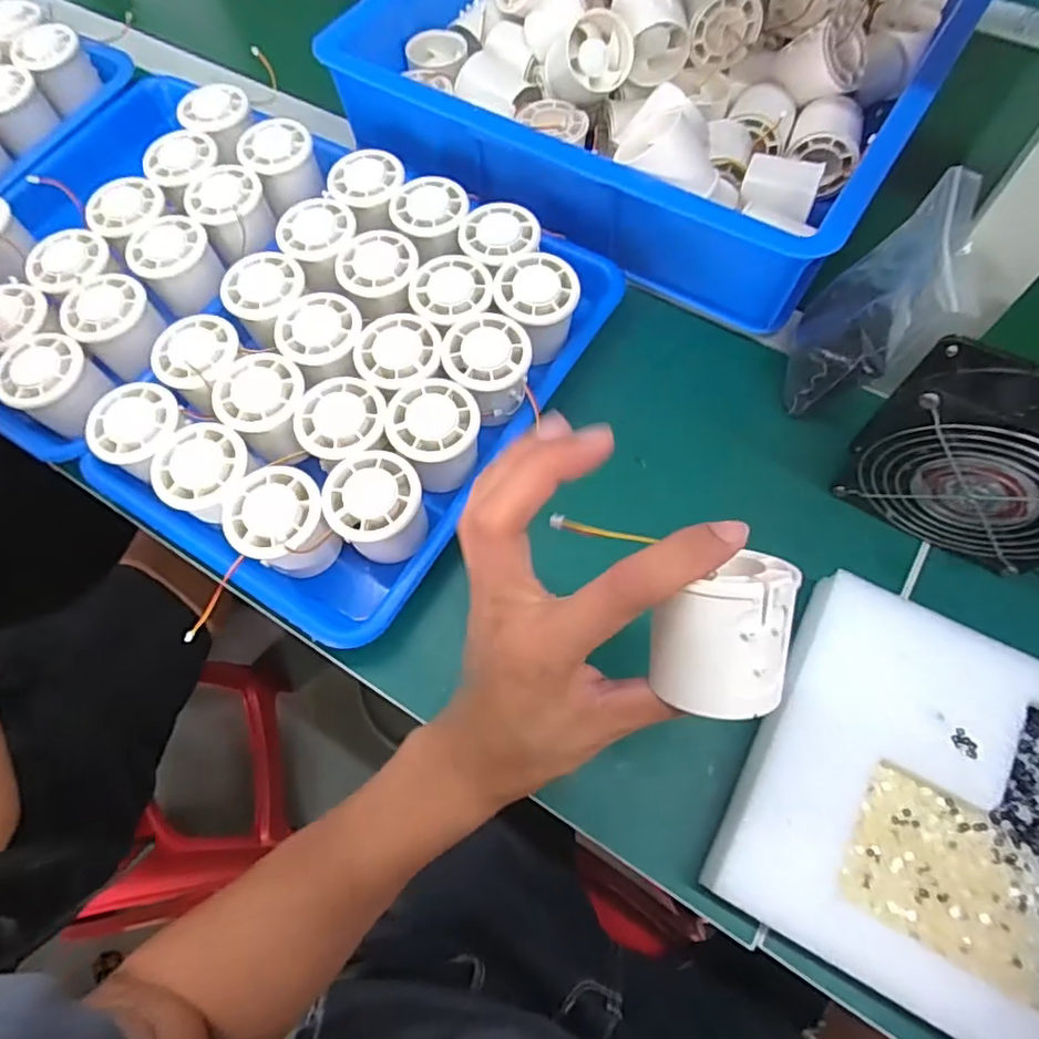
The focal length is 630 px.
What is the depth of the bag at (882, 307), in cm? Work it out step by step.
Edge pixels: (783, 388), (978, 200)
Actual span ~ 16.7 cm
Span in pixels = sqrt((978 - 783)**2 + (388 - 200)**2) = 271 px
Depth = focal length * actual span / span in pixels = 630 * 16.7 / 271 = 38.8 cm
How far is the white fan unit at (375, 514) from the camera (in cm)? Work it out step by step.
Edge pixels: (376, 449), (377, 563)
Actual span ~ 6.9 cm
Span in pixels = sqrt((377 - 376)**2 + (563 - 449)**2) = 114 px
Depth = focal length * actual span / span in pixels = 630 * 6.9 / 114 = 38.1 cm
